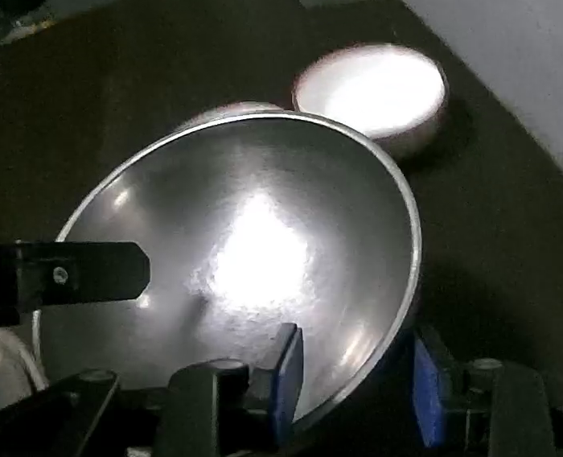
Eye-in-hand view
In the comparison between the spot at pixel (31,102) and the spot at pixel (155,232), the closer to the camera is the spot at pixel (155,232).
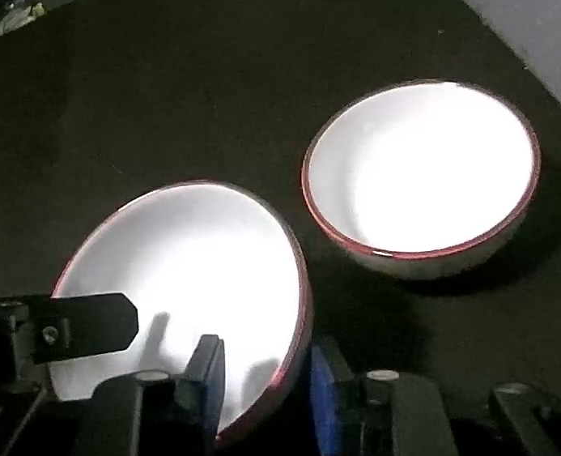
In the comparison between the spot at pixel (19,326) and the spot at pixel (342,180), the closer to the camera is the spot at pixel (19,326).
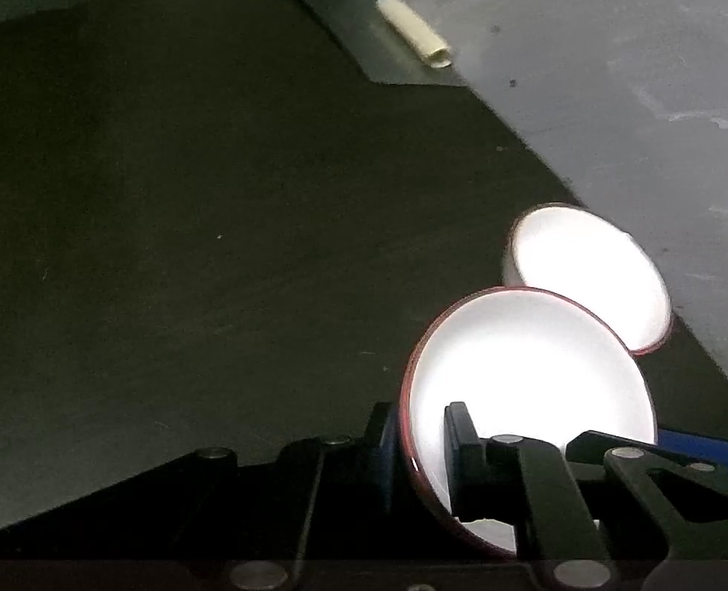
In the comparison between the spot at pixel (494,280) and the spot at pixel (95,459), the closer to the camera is the spot at pixel (95,459).
